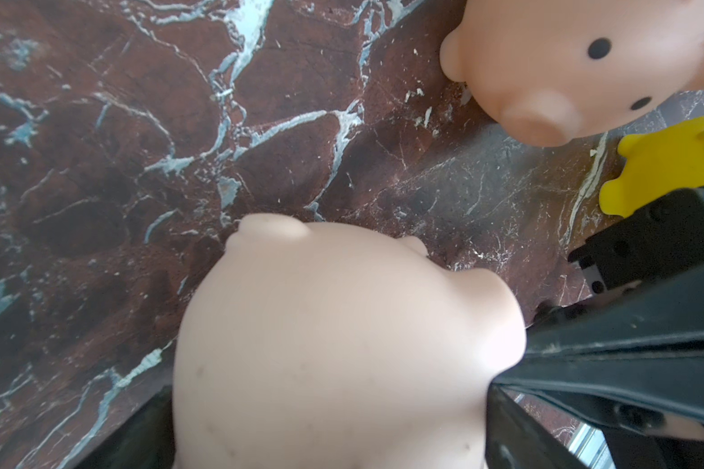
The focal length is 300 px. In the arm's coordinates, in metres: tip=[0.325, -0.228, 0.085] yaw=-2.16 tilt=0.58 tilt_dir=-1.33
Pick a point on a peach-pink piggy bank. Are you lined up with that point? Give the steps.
Peach-pink piggy bank: at (581, 37)
Where the gripper would land: (327, 396)
Gap right in the image ≈ 0.104 m
Gap up in the image ≈ 0.118 m
Image right, in the arm's axes = (cos(yaw), sin(yaw)) = (cos(-2.16), sin(-2.16)) = (-0.556, -0.831)
Image up, in the arm's axes = (-sin(yaw), cos(yaw)) = (0.831, -0.556)
Move = gap right × image right + gap up × image up = 0.104 × (-0.556, -0.831) + 0.118 × (0.831, -0.556) = (0.040, -0.152) m
Target = tip + move = (0.325, -0.228) + (0.040, -0.152) = (0.365, -0.380) m
Length of the move = √(0.040² + (-0.152)²) = 0.157 m
Lined up (within 0.02 m)? 0.157 ≥ 0.02, so no
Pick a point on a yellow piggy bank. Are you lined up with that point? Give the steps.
Yellow piggy bank: at (668, 151)
Where the gripper would land: (327, 396)
Gap right in the image ≈ 0.299 m
Gap up in the image ≈ 0.095 m
Image right, in the arm's axes = (cos(yaw), sin(yaw)) = (cos(-2.16), sin(-2.16)) = (-0.556, -0.831)
Image up, in the arm's axes = (-sin(yaw), cos(yaw)) = (0.831, -0.556)
Move = gap right × image right + gap up × image up = 0.299 × (-0.556, -0.831) + 0.095 × (0.831, -0.556) = (-0.087, -0.301) m
Target = tip + move = (0.325, -0.228) + (-0.087, -0.301) = (0.238, -0.529) m
Length of the move = √((-0.087)² + (-0.301)²) = 0.313 m
Lined up (within 0.02 m)? 0.313 ≥ 0.02, so no
